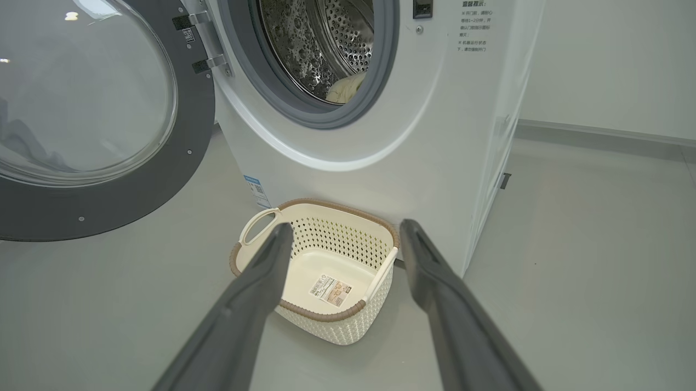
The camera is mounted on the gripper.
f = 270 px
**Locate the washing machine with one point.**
(434, 134)

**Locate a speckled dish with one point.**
Speckled dish not visible.

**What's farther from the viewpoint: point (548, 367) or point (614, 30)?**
Point (614, 30).

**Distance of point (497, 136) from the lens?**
Roughly 34.8 centimetres.

